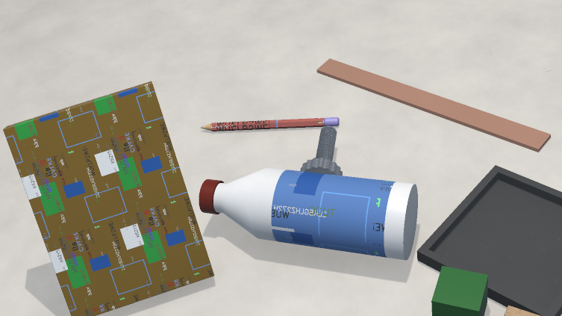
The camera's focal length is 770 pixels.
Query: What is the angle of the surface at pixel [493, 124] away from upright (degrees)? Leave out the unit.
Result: 90
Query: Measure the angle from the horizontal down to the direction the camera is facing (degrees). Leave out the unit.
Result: 42
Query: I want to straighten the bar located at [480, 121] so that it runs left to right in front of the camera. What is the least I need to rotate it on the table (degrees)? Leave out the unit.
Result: 40
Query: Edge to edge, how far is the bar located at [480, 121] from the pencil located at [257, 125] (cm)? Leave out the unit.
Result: 5.6
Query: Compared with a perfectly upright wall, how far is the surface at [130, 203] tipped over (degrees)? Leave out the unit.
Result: 29
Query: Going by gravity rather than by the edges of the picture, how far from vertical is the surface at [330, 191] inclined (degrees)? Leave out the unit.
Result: 79
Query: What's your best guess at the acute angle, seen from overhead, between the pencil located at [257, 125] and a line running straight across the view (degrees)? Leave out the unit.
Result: 7
